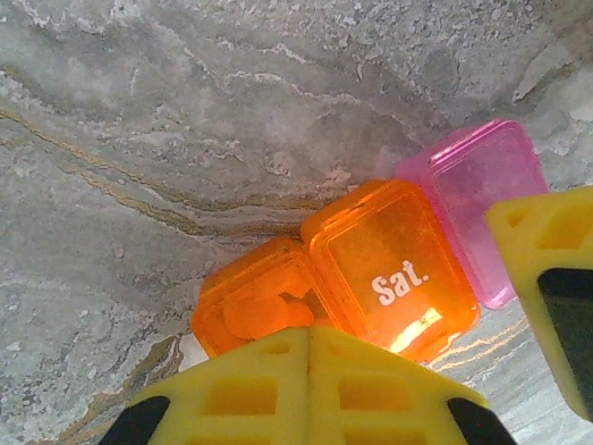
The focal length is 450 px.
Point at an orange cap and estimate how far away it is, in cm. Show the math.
Position in the image: (392, 285)
Opposite edges: (325, 307), (448, 246)
Apparent size = √((448 − 325)² + (307 − 246)²) = 137 px
Actual size ≈ 3.2 cm
Distance = focal length × actual size / apparent size = 450 × 3.2 / 137 = 10.5 cm
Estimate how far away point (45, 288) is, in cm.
10.7
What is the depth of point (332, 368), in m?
0.068
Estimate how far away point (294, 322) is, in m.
0.093
